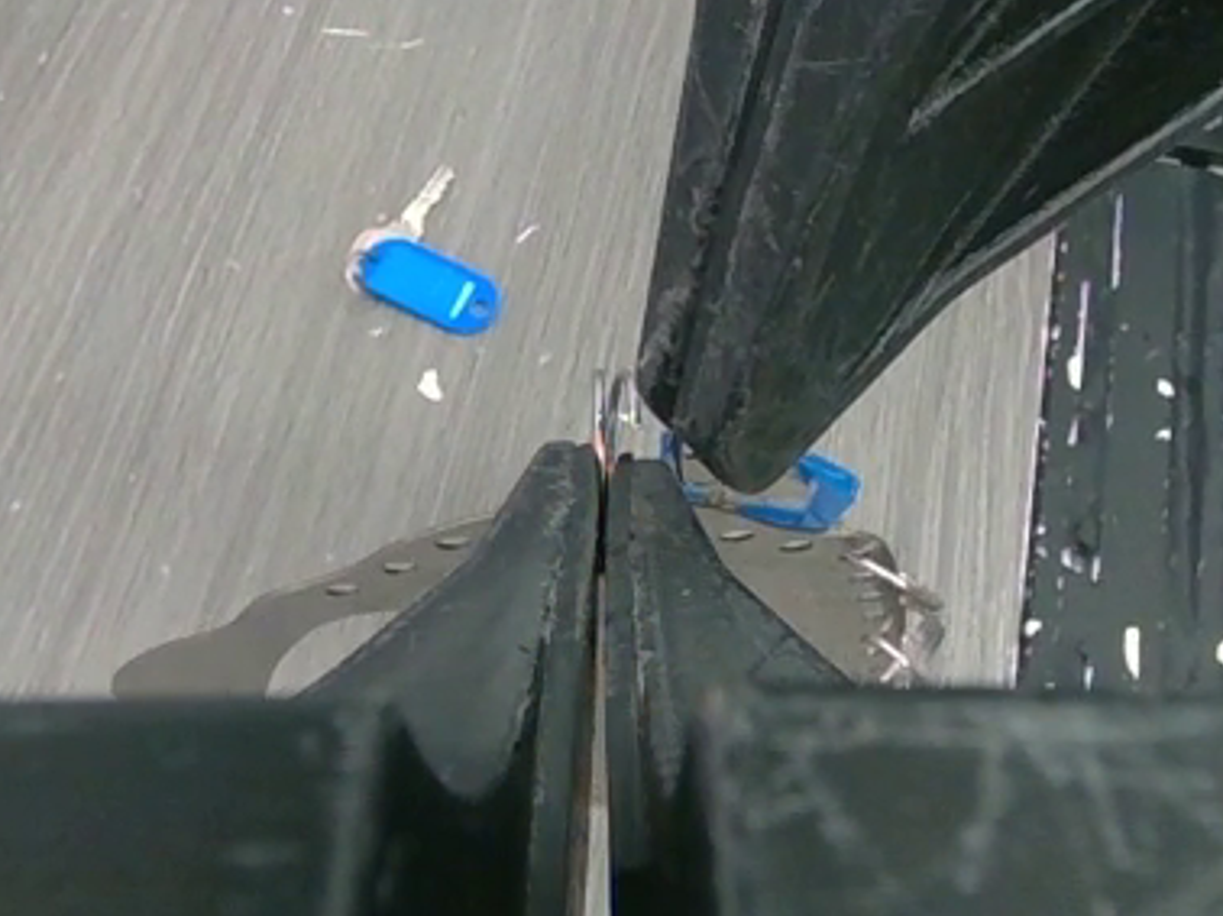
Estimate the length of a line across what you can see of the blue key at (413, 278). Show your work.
Real size ~ 5.0 cm
Opposite edges: (360, 254), (496, 316)
Size in the image = sqrt((496 - 360)**2 + (316 - 254)**2) = 149 px
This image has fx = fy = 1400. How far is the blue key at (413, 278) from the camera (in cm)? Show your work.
Depth = focal length * real size / size in the image = 1400 * 5.0 / 149 = 47.0 cm
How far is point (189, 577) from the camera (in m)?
0.417
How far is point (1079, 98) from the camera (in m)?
0.137
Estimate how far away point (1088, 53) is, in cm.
13.3
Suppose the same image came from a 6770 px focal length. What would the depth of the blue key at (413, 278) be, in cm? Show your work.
Depth = focal length * real size / size in the image = 6770 * 5.0 / 149 = 227.2 cm
